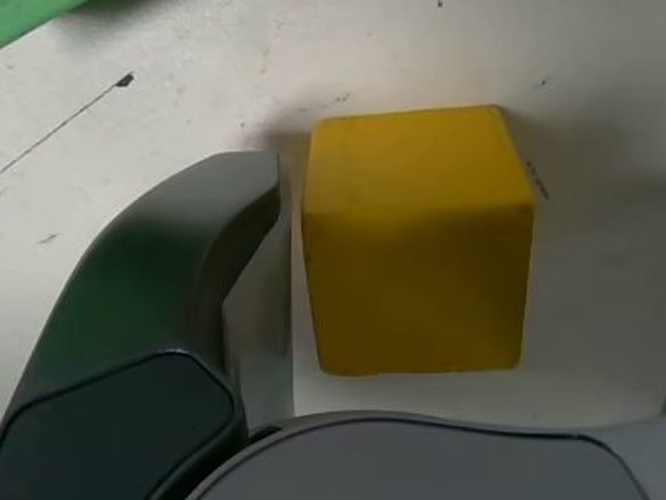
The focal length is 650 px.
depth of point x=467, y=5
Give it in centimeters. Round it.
13 centimeters
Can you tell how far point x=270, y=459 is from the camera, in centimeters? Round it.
6 centimeters
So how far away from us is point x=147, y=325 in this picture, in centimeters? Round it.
8 centimeters
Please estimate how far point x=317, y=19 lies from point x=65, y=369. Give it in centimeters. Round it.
9 centimeters
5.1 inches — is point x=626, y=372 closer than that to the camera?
No
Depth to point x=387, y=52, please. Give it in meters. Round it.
0.14 meters
